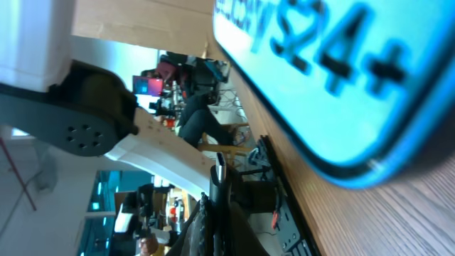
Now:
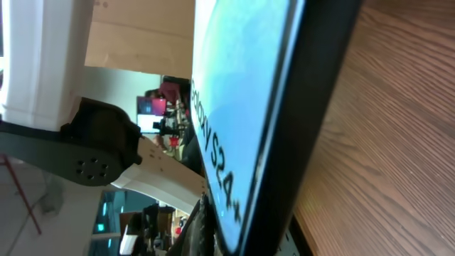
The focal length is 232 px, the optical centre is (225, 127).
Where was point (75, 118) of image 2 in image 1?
[65, 81]
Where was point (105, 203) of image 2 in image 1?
[100, 183]
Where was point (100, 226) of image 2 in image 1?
[95, 204]
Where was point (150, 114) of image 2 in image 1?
[146, 95]
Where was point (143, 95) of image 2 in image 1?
[139, 75]
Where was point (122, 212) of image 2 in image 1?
[117, 191]
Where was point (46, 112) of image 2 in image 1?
[30, 69]
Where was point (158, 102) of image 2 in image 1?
[155, 82]
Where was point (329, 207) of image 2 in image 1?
[334, 188]
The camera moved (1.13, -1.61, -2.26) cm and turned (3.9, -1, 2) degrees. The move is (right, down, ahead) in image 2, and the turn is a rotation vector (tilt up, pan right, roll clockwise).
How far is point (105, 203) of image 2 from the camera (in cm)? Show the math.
Same point in image 1: (100, 183)
Lens distortion: small
With the camera's turn undone = (100, 183) rotated by (-3.9, 1, -2) degrees = (105, 204)
Disparity in y = 204 - 203 = 1 px, too small to triangulate
Depth by eye ≈ 429.9 cm
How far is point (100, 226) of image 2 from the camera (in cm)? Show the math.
Same point in image 1: (95, 204)
Lens distortion: small
With the camera's turn undone = (95, 204) rotated by (-3.9, 1, -2) degrees = (100, 226)
Disparity in x = 100 - 100 = 0 px, too small to triangulate
Depth by eye ≈ 409.8 cm
